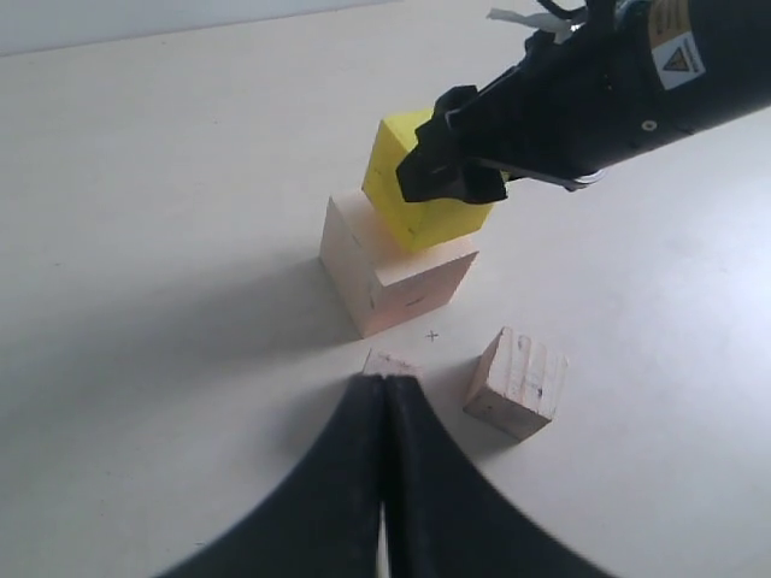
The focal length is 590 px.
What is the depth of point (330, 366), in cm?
42.9
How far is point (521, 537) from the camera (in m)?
0.066
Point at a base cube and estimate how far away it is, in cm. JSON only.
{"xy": [389, 285], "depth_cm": 38.3}
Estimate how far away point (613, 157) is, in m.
0.259
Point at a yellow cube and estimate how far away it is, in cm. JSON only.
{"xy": [422, 225], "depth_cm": 35.3}
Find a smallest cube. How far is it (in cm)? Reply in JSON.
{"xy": [518, 382], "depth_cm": 39.4}
